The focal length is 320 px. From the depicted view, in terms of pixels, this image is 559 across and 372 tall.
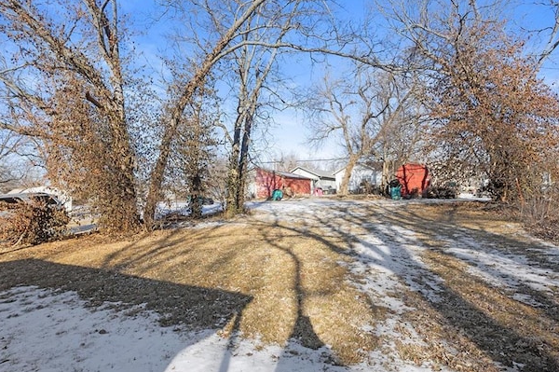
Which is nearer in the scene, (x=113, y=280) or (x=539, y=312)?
(x=539, y=312)

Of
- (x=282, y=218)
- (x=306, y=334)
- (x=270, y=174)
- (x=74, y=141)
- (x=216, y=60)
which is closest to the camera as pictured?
(x=306, y=334)

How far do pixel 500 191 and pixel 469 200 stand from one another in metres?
3.86

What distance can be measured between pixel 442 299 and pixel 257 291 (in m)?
2.49

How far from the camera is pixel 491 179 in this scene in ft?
39.4

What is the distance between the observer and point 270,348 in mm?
3099

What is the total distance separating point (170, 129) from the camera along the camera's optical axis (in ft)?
31.1

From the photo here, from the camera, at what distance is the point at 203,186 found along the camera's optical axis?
493 inches

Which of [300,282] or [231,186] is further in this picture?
[231,186]

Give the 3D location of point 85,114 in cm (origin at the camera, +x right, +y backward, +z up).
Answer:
(-498, -823, 183)

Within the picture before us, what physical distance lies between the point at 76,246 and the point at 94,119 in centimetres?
335

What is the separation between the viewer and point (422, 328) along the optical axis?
345 centimetres

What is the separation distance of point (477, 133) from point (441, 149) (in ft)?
5.29

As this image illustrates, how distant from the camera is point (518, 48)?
10.4 m

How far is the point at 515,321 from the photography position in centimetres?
353

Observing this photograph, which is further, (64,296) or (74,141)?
(74,141)

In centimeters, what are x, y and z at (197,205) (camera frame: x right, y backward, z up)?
(-326, -1269, -78)

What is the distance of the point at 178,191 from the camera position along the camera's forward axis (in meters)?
10.4

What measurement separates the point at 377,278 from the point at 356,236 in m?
3.28

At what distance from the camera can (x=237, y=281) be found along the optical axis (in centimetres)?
512

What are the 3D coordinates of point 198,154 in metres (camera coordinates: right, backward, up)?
(-2.92, -11.62, 1.14)

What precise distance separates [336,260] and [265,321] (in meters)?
2.72

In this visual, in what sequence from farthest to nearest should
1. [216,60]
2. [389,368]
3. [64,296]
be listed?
[216,60]
[64,296]
[389,368]
